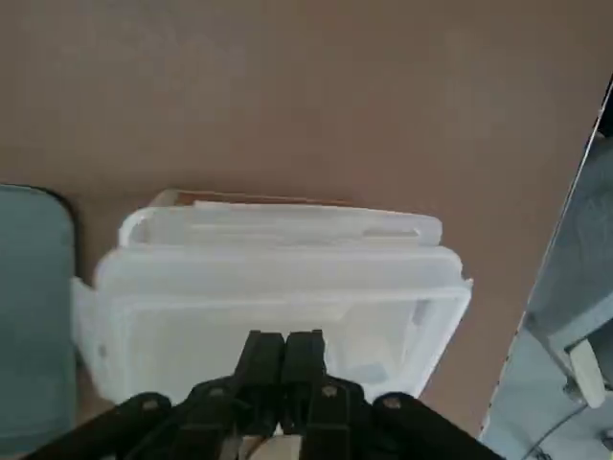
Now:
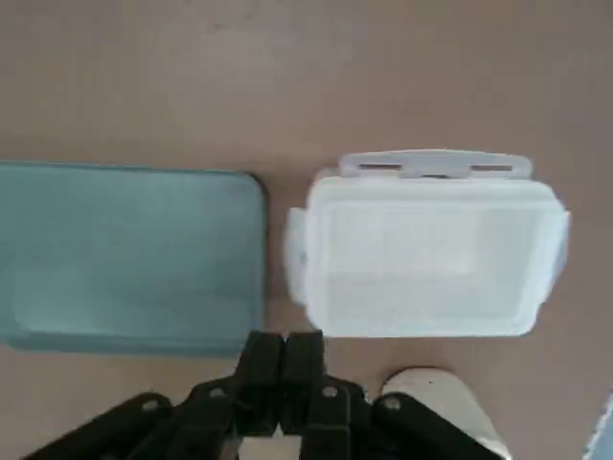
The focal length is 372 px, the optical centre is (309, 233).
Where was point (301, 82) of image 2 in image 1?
[133, 74]
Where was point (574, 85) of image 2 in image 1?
[451, 119]
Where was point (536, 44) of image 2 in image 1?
[417, 70]
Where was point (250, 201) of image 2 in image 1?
[54, 231]
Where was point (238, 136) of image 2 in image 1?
[34, 138]
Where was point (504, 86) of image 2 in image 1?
[384, 111]
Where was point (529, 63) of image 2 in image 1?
[409, 89]
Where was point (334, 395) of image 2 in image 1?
on the gripper
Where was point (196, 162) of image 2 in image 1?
out of view
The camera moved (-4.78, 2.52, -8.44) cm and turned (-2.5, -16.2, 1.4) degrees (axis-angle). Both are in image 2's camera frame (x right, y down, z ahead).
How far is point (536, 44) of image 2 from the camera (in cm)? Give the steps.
In image 1: (417, 70)
Lens distortion: small
Without the rotation = (417, 70) rotated by (2.5, 16.2, -1.4) degrees = (544, 22)
Disparity in y = 22 - 44 = -22 px
Pixels from centre = 22 - 233 = -211 px
Depth = (focal length · move down - pixels from centre · move ahead) / disparity = (372 · 2.52 - (-211) · (-8.44)) / (-22) = (937.44 - 1780.84) / (-22) = -843.4 / (-22) = 38.3 cm
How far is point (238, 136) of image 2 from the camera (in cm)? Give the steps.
In image 1: (34, 138)
Lens distortion: small
Without the rotation = (34, 138) rotated by (2.5, 16.2, -1.4) degrees = (168, 140)
Disparity in x = 168 - 238 = -70 px
Pixels from centre = 168 - 309 = -141 px
Depth = (focal length · move right - pixels from centre · move ahead) / disparity = (372 · (-4.78) - (-141) · (-8.44)) / (-70) = (-1778.16 - 1190.04) / (-70) = -2968.2 / (-70) = 42.4 cm
